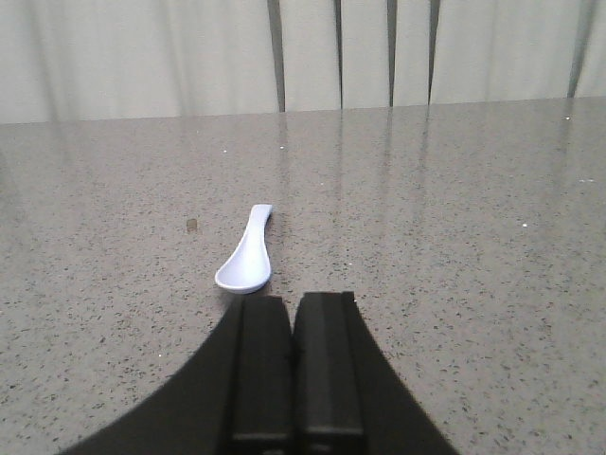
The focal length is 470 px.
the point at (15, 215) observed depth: 45 cm
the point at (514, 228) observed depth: 38 cm
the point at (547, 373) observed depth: 24 cm
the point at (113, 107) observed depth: 77 cm
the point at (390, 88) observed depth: 76 cm
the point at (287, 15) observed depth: 71 cm
